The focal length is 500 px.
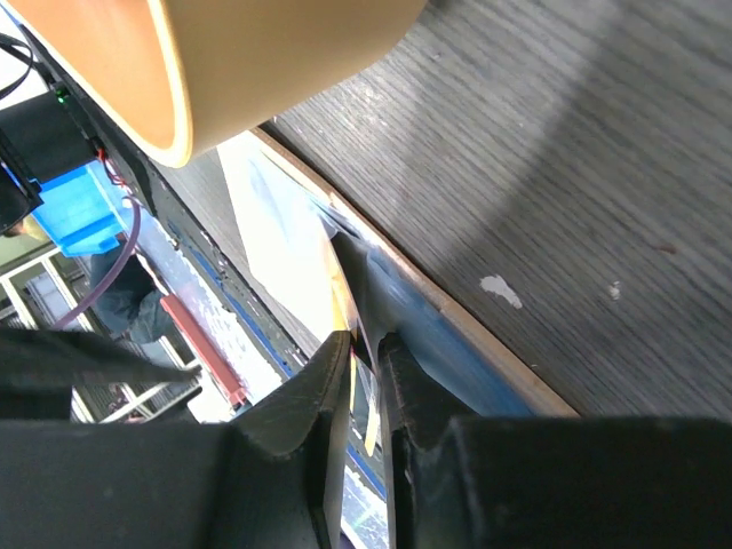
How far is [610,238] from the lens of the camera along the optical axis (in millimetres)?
72

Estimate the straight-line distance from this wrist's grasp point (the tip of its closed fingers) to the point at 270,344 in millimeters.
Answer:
223

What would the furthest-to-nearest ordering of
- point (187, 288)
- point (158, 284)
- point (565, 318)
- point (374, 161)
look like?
point (158, 284) > point (187, 288) > point (374, 161) > point (565, 318)

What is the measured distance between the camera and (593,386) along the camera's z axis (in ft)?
0.305

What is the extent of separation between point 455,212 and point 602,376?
0.135 feet

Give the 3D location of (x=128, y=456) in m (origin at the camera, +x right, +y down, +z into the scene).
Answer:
(-0.016, 0.012, 0.033)

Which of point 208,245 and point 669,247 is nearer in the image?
point 669,247

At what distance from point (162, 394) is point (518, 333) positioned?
13.305 ft

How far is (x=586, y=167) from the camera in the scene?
68 mm

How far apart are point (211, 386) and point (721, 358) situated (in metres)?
1.095

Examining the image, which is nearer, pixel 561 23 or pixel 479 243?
pixel 561 23

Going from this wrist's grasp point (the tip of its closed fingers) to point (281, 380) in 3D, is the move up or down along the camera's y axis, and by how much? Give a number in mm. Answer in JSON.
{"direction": "down", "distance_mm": 64}

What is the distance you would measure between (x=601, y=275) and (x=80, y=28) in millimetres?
112

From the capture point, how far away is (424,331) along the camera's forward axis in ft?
0.425

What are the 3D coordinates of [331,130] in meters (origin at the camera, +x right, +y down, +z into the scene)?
(-0.008, -0.035, 0.120)

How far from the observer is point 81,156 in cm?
41.8

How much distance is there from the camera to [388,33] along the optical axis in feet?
0.209

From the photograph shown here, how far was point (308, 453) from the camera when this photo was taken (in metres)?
0.063

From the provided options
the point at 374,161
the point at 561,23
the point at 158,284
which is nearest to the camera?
the point at 561,23

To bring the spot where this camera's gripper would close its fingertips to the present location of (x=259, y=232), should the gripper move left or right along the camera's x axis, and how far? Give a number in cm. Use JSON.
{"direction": "left", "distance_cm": 4.2}

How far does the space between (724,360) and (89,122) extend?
45.6 centimetres

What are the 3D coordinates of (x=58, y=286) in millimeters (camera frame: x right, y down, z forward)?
(-2424, 95, 3910)

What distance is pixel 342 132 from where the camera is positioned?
11.6 cm

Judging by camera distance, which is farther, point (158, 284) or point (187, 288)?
point (158, 284)

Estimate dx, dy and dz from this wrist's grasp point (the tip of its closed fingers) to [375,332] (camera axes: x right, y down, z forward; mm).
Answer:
(4, -3, -1)

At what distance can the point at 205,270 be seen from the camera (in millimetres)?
390

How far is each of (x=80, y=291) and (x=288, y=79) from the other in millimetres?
4571
